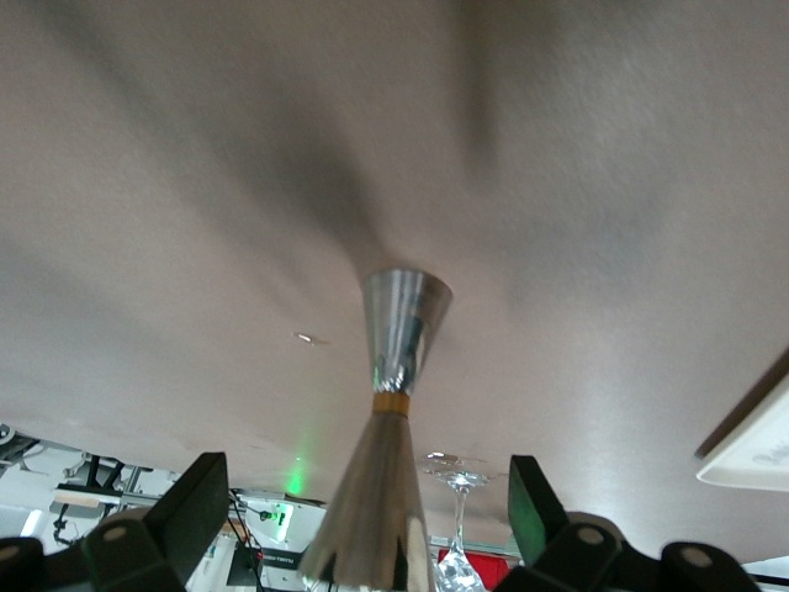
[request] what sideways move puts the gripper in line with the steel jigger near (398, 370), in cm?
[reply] 1.0 right
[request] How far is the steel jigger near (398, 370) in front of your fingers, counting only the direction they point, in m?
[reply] 0.027
